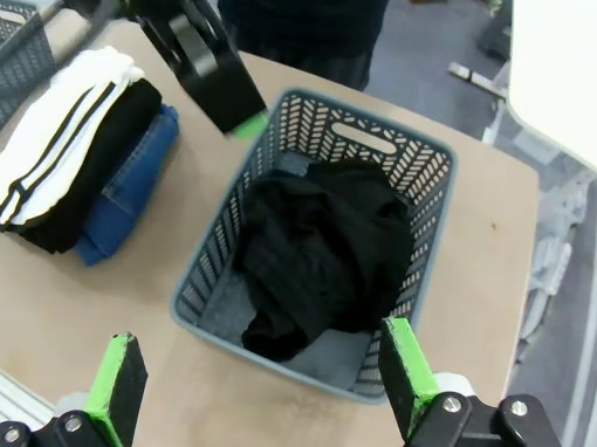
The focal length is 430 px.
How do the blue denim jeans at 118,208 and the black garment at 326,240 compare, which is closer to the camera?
The black garment
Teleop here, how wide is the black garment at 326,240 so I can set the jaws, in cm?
About 20.7 cm
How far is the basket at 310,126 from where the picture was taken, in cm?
About 53.2 cm
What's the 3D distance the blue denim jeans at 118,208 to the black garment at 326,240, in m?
About 0.254 m
